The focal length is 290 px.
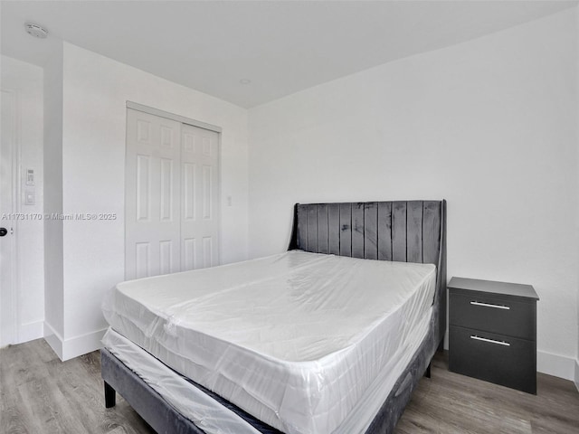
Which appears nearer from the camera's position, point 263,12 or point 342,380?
point 342,380

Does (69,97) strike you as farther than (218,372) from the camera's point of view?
Yes

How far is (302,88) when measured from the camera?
128 inches

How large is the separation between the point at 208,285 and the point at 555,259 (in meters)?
2.35

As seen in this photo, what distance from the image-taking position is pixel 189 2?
191 cm

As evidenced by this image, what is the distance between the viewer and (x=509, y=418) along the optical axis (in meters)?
1.60

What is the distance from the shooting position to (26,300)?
265 centimetres

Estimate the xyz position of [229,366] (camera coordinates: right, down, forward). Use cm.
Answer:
(-20, 51, 98)

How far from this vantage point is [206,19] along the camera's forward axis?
208 centimetres

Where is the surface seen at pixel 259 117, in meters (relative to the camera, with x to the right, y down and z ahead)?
(-0.40, -1.31, 3.81)

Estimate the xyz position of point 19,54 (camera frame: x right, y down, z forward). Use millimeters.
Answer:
(-2346, -1411, 2502)

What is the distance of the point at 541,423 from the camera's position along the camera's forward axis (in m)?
1.56

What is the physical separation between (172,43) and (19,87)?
4.92 ft

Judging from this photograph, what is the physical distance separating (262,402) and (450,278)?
6.86 ft

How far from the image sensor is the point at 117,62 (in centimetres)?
263

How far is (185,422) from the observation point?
1.11 m

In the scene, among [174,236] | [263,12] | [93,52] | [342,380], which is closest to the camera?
[342,380]

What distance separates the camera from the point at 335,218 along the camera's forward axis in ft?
9.65

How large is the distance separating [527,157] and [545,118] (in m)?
0.28

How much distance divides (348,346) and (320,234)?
2102mm

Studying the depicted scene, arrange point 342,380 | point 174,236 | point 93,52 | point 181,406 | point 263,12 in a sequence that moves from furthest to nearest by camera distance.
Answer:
point 174,236, point 93,52, point 263,12, point 181,406, point 342,380

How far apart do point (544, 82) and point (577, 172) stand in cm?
68

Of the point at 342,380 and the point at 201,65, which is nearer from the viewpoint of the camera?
the point at 342,380
